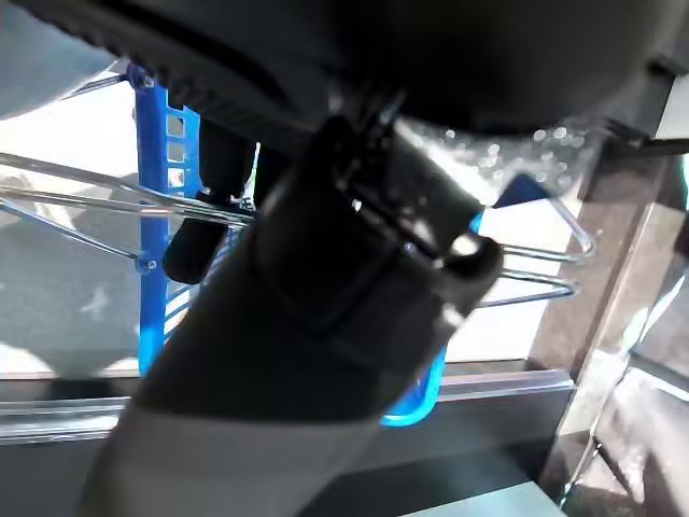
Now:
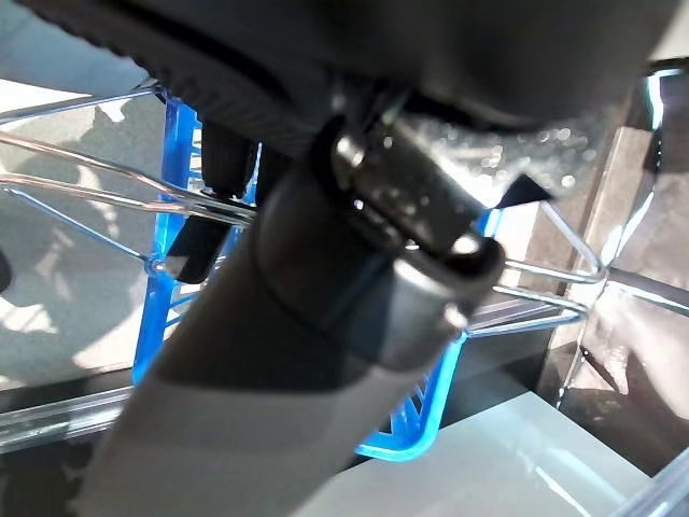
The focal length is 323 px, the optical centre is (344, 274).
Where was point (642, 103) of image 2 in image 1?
[675, 181]
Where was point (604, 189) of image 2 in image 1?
[629, 265]
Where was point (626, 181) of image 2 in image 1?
[654, 260]
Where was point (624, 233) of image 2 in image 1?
[650, 316]
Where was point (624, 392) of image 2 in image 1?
[639, 500]
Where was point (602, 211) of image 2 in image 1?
[626, 289]
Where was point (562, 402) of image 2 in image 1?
[567, 499]
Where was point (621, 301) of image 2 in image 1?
[643, 392]
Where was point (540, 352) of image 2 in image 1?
[547, 437]
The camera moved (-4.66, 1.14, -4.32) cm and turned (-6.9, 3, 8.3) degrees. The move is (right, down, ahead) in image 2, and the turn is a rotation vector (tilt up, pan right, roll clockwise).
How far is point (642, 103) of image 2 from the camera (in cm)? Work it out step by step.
Same point in image 1: (675, 181)
Lens distortion: too large to triangulate
Estimated depth ≈ 74.9 cm
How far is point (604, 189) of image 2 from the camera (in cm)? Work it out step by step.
Same point in image 1: (629, 265)
Lens distortion: small
Corrected for the turn = (629, 265) rotated by (6.9, -3, -8.3) degrees = (598, 188)
Disparity in x = 598 - 604 = -6 px, too small to triangulate
Estimated depth ≈ 79.5 cm
